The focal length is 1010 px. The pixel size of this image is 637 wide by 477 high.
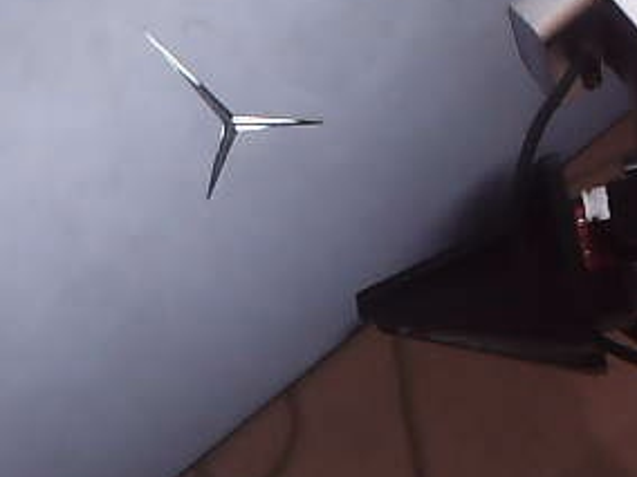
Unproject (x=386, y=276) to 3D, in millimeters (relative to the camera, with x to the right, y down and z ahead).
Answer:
(26, 15, 391)

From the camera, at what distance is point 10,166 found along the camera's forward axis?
14.81 inches

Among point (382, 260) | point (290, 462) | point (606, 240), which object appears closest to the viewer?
point (606, 240)

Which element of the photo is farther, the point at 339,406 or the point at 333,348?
the point at 339,406

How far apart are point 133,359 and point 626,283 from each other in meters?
0.164

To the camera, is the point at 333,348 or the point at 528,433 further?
the point at 528,433

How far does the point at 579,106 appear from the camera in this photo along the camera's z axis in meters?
0.447

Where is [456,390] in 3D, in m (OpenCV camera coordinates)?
(0.167, 0.186, 1.259)

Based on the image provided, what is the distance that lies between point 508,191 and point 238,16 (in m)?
0.135

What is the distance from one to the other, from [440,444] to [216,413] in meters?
0.908

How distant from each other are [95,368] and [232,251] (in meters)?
0.070

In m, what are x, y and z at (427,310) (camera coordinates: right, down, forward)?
(0.038, 0.025, 0.361)

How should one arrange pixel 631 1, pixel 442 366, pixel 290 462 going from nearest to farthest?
pixel 631 1
pixel 290 462
pixel 442 366

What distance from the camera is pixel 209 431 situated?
344 mm

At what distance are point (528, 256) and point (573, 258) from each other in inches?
0.70

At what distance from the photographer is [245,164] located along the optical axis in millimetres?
402

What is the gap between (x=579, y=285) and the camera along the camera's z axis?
0.331 metres

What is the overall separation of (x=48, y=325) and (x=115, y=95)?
104 mm

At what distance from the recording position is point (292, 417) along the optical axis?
119.0cm

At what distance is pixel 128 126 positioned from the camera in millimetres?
397

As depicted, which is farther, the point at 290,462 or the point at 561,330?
the point at 290,462

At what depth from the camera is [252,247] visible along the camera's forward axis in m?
0.384

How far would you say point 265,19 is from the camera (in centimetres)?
44.0
